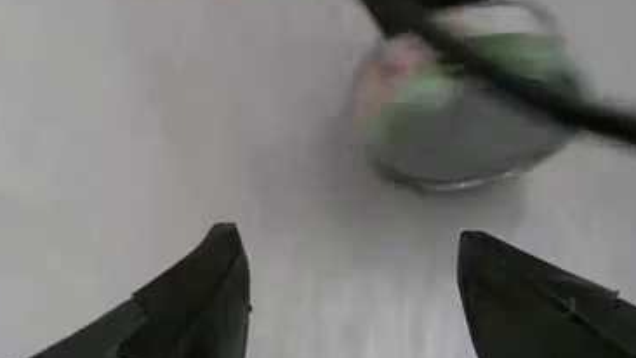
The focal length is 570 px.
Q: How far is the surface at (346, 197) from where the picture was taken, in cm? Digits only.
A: 25.9
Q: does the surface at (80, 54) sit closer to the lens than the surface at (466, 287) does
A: no
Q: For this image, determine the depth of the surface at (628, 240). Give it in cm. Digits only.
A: 24.3
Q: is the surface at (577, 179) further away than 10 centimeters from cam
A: yes
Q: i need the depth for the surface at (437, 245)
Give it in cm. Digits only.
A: 24.4
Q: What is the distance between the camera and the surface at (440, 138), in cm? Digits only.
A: 22.4
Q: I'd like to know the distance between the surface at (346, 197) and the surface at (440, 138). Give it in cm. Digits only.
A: 5.5
